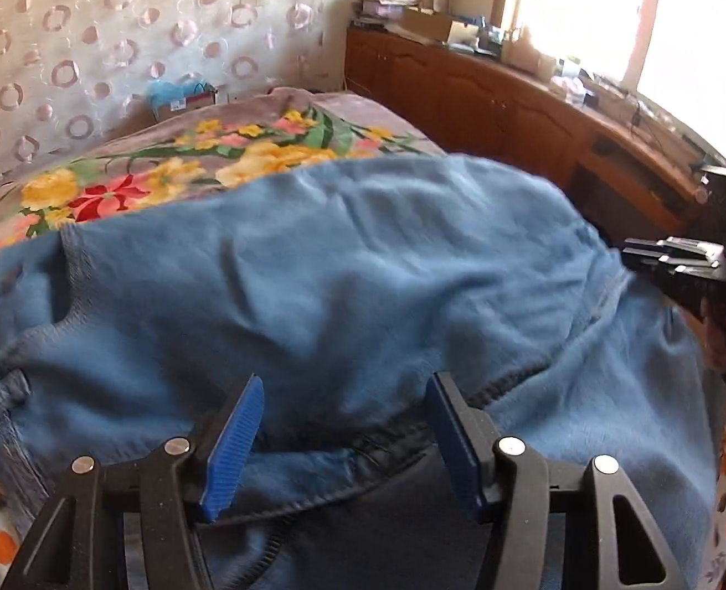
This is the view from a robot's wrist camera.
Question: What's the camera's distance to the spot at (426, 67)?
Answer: Roughly 1.431 m.

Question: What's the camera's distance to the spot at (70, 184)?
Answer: Roughly 0.715 m.

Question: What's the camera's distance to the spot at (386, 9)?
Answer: Roughly 1.437 m.

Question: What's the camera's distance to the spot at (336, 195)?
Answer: Roughly 0.222 m.

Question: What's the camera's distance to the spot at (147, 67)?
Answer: Roughly 1.236 m.

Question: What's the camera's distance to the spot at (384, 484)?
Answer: Roughly 0.114 m.

